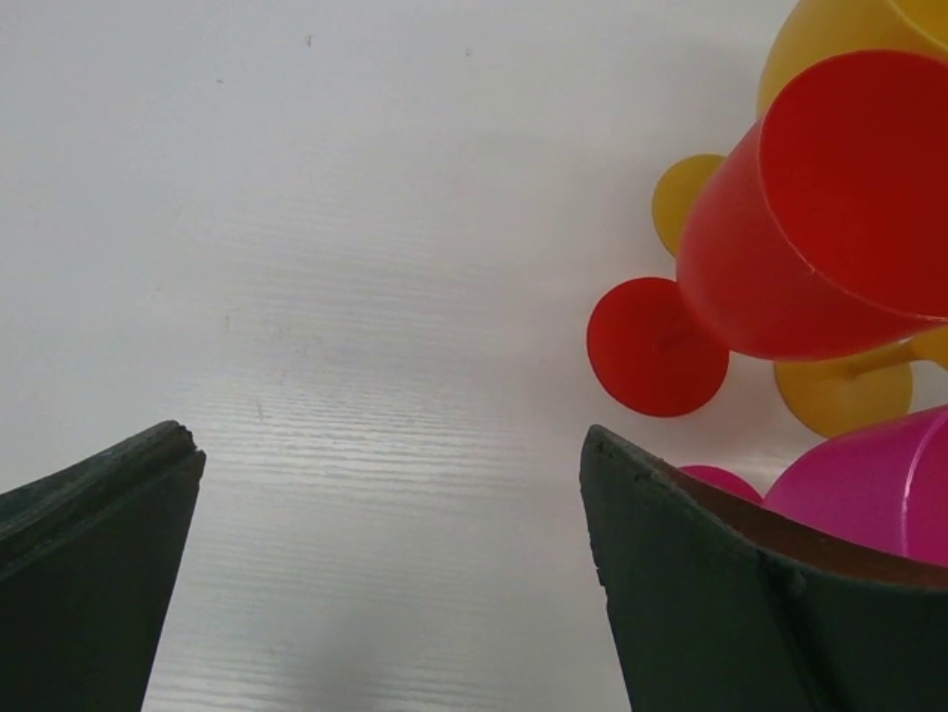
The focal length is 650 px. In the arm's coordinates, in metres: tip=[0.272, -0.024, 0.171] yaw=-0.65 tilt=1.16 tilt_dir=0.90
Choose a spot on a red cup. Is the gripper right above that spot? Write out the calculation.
Red cup: pixel (854, 236)
Going straight down, the gripper lands at: (378, 488)
Error right in the image ~ 0.157 m
Error up in the image ~ 0.076 m
Image right, in the arm's axes = (cos(yaw), sin(yaw)) = (cos(-0.65), sin(-0.65)) = (0.796, -0.605)
Image up, in the arm's axes = (-sin(yaw), cos(yaw)) = (0.605, 0.796)
Move = error right * image right + error up * image up = 0.157 * (0.796, -0.605) + 0.076 * (0.605, 0.796) = (0.171, -0.034) m
Target = tip + move = (0.272, -0.024) + (0.171, -0.034) = (0.443, -0.058) m
Distance to move = sqrt(0.171**2 + (-0.034)**2) = 0.174 m
Lined up (within 0.02 m)? 0.174 >= 0.02, so no
